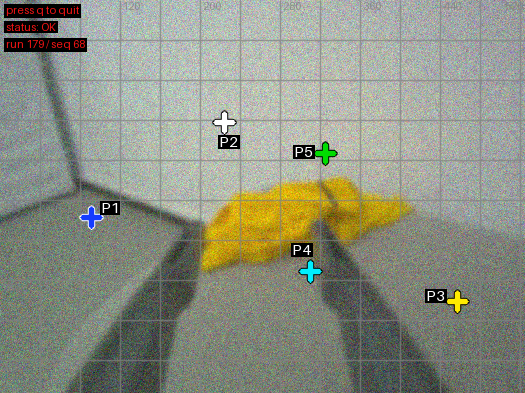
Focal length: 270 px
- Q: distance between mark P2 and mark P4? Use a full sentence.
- The vector from mark P2 to mark P4 has a length of 587 mm.
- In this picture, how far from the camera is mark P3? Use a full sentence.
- Relative to the camera, mark P3 sits at a depth of 279 mm.
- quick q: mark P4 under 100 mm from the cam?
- no
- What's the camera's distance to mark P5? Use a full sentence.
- The distance between the camera and mark P5 comes out to 682 mm.
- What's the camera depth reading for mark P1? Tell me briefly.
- The scene depth at mark P1 is 1182 mm.
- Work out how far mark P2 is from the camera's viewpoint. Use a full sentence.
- The photo places mark P2 at a depth of 796 mm.
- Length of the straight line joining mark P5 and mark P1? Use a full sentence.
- The distance separating mark P5 and mark P1 is roughly 1053 mm.
